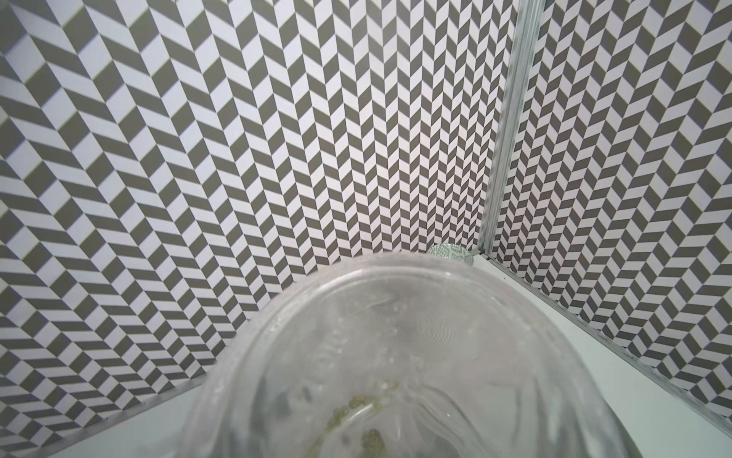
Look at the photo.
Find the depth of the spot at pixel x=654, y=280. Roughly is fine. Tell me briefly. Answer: The depth of the spot at pixel x=654, y=280 is 17 inches.
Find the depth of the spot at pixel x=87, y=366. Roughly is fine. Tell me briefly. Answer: The depth of the spot at pixel x=87, y=366 is 14 inches.
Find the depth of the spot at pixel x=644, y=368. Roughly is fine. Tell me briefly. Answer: The depth of the spot at pixel x=644, y=368 is 18 inches.
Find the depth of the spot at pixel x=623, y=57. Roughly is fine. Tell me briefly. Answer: The depth of the spot at pixel x=623, y=57 is 15 inches.
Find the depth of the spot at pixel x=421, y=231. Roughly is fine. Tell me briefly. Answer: The depth of the spot at pixel x=421, y=231 is 22 inches.
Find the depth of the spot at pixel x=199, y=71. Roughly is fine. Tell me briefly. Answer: The depth of the spot at pixel x=199, y=71 is 11 inches.
